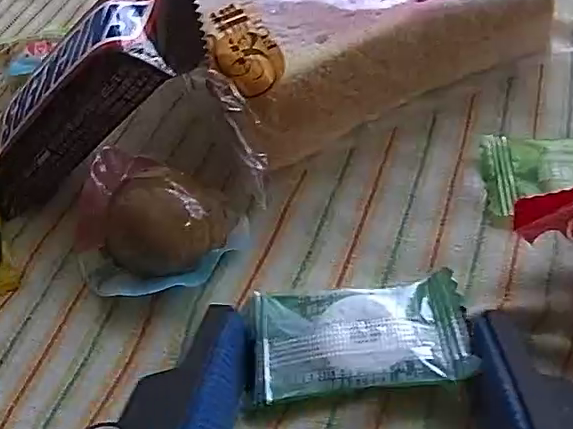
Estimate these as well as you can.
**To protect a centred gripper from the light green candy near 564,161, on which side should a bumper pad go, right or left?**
right

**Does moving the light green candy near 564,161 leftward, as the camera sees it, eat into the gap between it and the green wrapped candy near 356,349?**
yes

